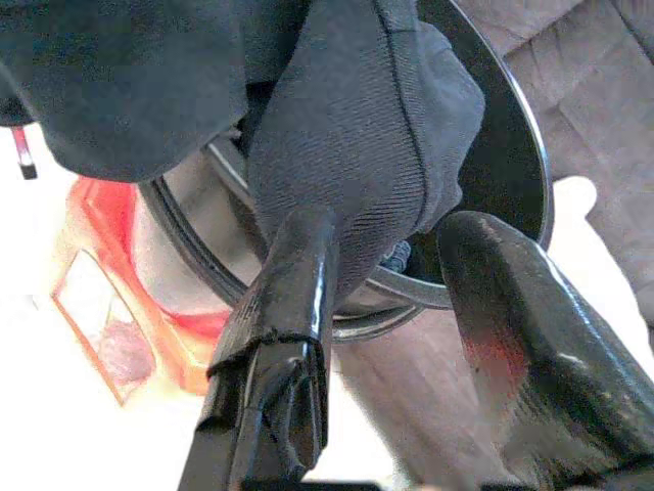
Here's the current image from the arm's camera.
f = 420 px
Between point (457, 239) and point (124, 123), the one more in the foreground is point (457, 239).
Relative to the camera, point (78, 371) sits at a depth of 27.3 inches.
The image puts point (191, 39) at a depth of 4.6 inches.
The estimated depth of point (222, 84) from the camera is 5.0 inches.
Looking through the camera, point (384, 199) is about 5.4 inches away.
Point (324, 87) sits 5.7 inches from the camera.
Straight-line distance, point (384, 199) to point (324, 87): 1.8 inches.
